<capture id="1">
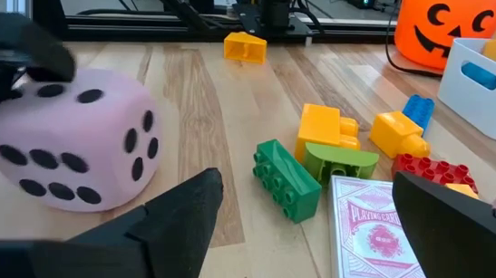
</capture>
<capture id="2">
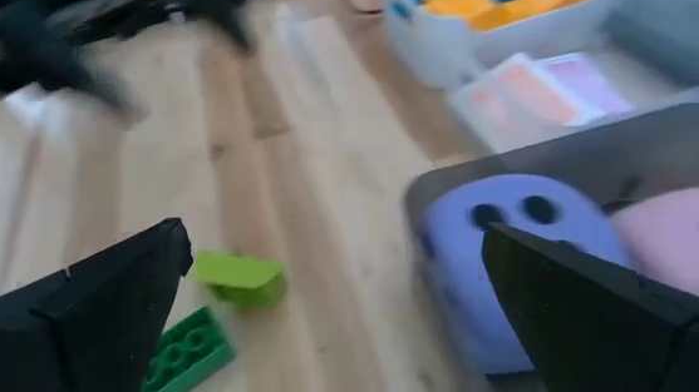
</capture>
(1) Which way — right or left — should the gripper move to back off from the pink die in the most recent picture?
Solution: left
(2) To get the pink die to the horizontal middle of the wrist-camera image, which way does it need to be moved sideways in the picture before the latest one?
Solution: right
